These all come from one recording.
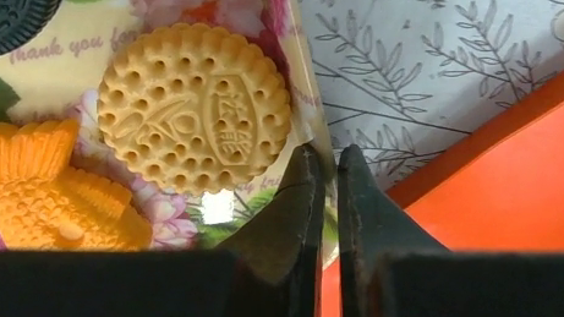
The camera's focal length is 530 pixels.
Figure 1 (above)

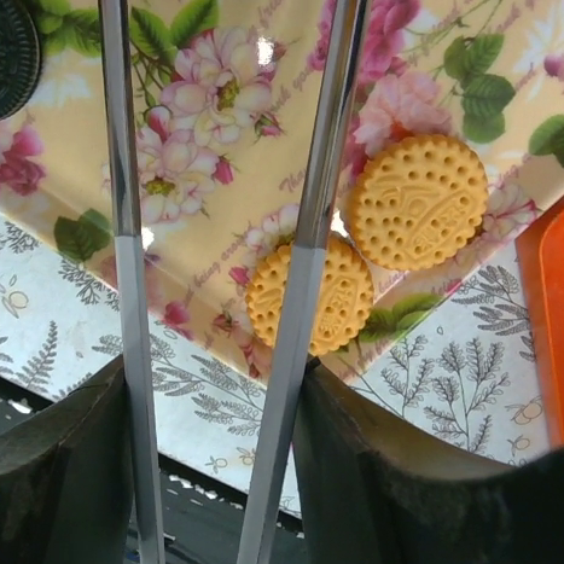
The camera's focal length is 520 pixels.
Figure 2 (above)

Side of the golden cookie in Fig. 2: right.
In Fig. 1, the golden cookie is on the left.
